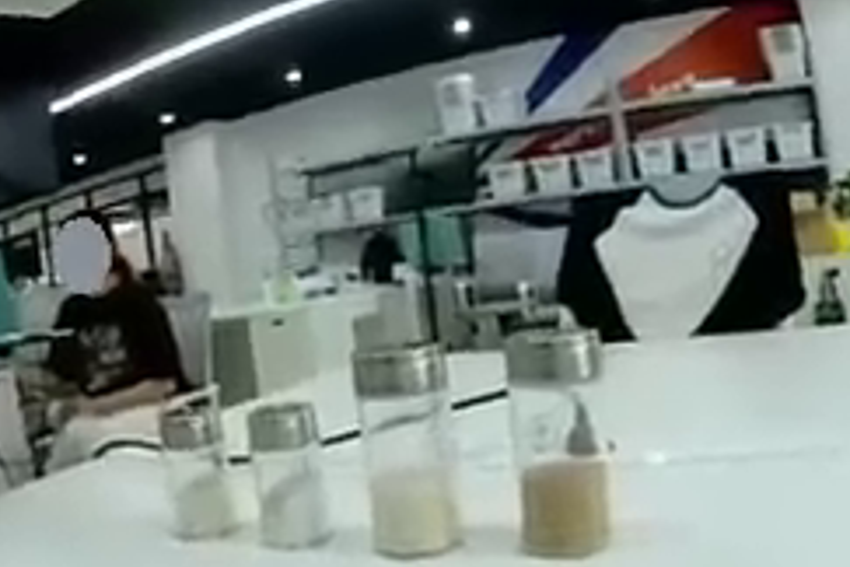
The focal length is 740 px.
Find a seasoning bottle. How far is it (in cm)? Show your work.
Location: (554, 369)
Edges: (514, 447), (602, 441)
Size in pixels = sqrt((602 - 514)^2 + (447 - 441)^2) = 88 px
True size: about 4.8 cm
Distance from the camera = focal length * true size / size in pixels = 740 * 4.8 / 88 = 40.4 cm
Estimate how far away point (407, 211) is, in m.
4.11
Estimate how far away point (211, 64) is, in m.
5.47
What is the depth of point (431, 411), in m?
0.42
